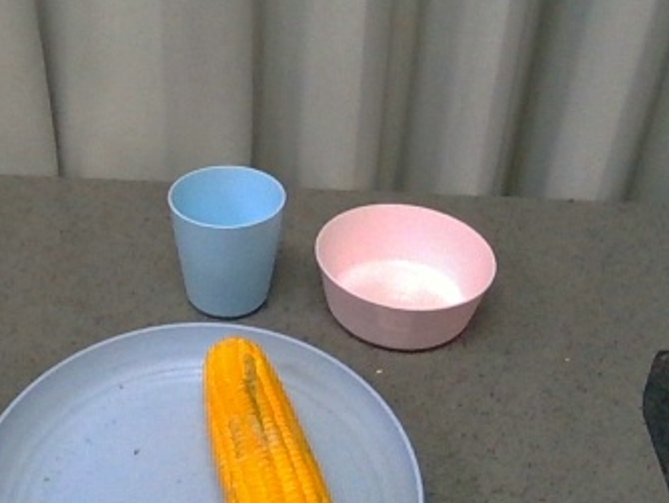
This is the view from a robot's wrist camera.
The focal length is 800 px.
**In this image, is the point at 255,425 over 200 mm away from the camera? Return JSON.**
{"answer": true}

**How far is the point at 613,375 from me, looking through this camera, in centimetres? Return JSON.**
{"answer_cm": 54}

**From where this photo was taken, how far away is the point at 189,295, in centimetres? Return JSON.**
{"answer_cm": 55}

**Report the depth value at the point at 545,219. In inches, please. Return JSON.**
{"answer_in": 28}

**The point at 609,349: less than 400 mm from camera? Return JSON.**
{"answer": false}

